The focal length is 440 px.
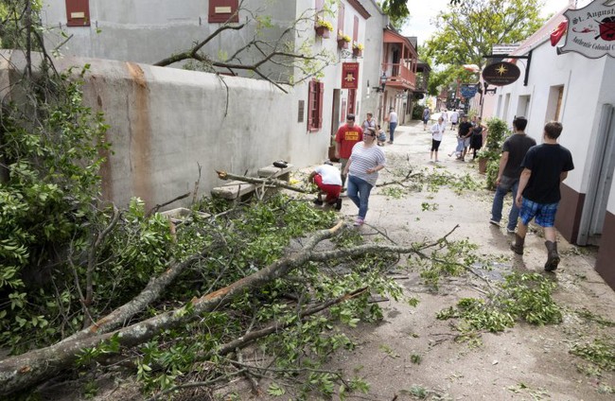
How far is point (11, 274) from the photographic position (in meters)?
3.15

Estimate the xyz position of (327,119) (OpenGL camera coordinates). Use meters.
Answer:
(0.67, 2.66, -14.47)

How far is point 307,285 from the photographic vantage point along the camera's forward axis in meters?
4.41

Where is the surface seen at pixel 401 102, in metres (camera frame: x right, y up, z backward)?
(8.36, 8.69, -39.00)

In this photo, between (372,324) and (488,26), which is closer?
(372,324)

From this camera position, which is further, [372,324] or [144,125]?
[144,125]

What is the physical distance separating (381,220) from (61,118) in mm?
5184

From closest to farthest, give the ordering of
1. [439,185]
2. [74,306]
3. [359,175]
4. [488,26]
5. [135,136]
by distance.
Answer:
[74,306]
[135,136]
[359,175]
[439,185]
[488,26]

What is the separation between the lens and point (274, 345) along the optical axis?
11.5 feet

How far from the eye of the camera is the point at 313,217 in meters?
6.42

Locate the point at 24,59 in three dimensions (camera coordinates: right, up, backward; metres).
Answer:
(-2.52, 1.26, -3.90)

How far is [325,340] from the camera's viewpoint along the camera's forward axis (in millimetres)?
3424

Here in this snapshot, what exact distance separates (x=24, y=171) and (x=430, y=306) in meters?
3.87

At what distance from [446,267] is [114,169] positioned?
4.05m

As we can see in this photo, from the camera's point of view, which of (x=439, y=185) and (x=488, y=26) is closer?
(x=439, y=185)

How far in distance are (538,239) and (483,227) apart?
2.97ft

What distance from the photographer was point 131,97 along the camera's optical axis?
17.1ft

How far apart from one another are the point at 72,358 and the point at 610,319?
4.69 m

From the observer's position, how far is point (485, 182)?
1125 centimetres

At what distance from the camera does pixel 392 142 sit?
74.2 ft

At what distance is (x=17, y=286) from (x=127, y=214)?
108cm

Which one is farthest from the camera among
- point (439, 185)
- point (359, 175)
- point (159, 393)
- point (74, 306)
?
point (439, 185)

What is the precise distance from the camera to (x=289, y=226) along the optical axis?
218 inches
